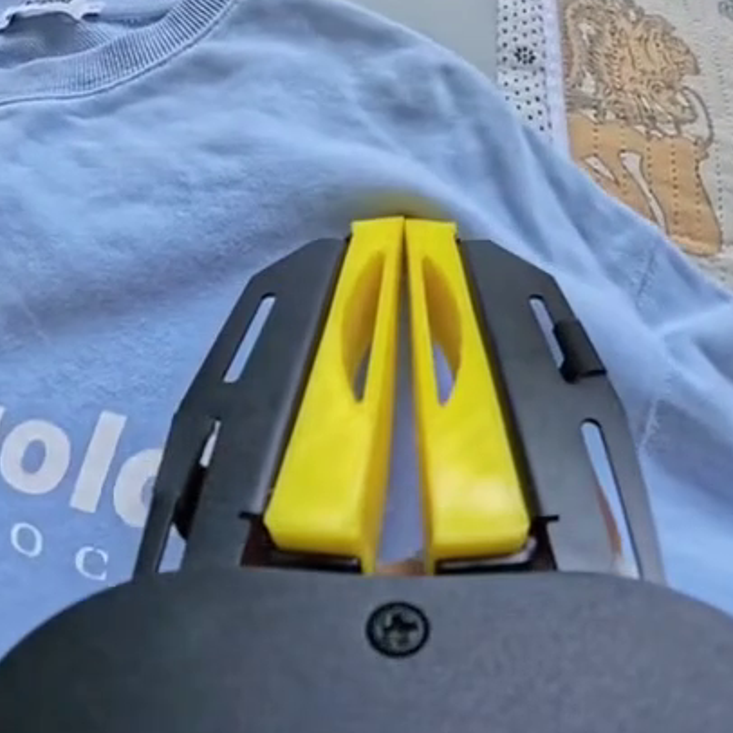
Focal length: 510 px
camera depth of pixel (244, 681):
5.0 centimetres
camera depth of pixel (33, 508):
18.8 centimetres
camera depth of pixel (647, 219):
24.5 centimetres
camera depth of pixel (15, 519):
18.7 centimetres
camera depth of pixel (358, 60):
22.6 centimetres
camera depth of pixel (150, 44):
22.3 centimetres
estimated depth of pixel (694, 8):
27.3 centimetres
